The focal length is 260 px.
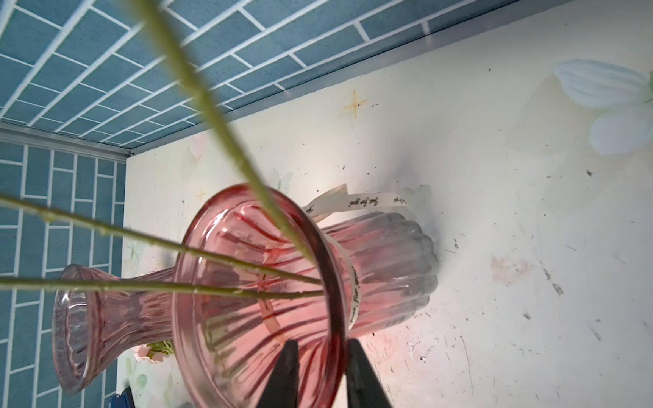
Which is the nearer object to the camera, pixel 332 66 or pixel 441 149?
pixel 441 149

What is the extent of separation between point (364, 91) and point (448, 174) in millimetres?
140

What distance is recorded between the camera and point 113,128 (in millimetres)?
547

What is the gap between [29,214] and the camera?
53.9 centimetres

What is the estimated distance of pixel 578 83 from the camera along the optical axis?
226 mm

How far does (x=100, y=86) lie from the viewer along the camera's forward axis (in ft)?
1.27

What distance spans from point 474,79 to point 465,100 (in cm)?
2.1

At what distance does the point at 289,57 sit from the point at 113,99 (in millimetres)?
332

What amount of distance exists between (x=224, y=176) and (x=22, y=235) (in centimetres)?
49.4

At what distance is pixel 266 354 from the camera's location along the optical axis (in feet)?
0.43

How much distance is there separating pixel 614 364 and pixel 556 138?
17.3 cm

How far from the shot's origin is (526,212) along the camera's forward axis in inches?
9.29

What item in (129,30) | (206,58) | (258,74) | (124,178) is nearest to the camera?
(129,30)

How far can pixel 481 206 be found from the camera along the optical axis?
0.25m

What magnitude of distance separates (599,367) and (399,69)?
314 mm

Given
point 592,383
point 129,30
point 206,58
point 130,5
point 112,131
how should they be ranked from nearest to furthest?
point 592,383 → point 130,5 → point 129,30 → point 206,58 → point 112,131

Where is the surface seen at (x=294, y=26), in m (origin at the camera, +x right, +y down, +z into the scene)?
(-0.035, -0.184, 0.284)

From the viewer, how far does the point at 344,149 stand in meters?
0.33

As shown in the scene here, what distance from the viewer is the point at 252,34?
11.52 inches

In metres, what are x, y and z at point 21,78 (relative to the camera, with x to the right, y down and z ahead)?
(-0.446, -0.172, 0.361)

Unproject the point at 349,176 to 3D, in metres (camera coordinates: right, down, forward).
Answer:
(0.029, -0.032, 0.326)

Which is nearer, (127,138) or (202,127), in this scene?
(202,127)
